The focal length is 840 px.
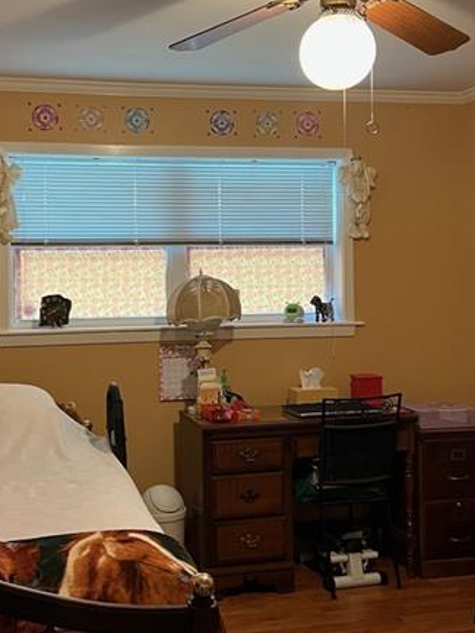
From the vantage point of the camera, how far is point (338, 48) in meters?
2.18

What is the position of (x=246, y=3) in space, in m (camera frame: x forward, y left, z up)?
(3.07, -0.03, 1.17)

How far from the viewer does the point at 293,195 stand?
15.6 feet

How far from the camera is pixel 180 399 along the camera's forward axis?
179 inches

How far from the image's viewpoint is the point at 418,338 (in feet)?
16.2

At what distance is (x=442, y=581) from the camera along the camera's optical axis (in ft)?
14.0

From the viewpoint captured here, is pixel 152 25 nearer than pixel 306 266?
Yes

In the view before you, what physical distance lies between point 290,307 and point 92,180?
1.30 m

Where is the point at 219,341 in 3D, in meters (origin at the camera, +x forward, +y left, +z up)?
(4.59, 0.10, -0.13)

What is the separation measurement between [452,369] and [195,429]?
169 cm

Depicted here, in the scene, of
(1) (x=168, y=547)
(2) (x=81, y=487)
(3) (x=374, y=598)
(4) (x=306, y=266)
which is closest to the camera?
(1) (x=168, y=547)

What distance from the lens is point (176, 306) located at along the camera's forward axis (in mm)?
4406

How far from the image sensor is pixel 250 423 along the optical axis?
4.12m

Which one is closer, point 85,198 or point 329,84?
point 329,84

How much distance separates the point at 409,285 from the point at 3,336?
7.60 feet

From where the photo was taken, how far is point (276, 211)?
472 cm

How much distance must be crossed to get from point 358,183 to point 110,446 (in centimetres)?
205

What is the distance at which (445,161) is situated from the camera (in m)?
4.95

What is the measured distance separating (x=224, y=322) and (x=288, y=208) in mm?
762

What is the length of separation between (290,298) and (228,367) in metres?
0.55

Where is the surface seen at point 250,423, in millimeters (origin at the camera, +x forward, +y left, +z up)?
(4118, -60, -516)

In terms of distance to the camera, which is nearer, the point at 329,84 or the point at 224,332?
the point at 329,84

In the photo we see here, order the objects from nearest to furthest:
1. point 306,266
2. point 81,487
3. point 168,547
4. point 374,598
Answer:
point 168,547, point 81,487, point 374,598, point 306,266
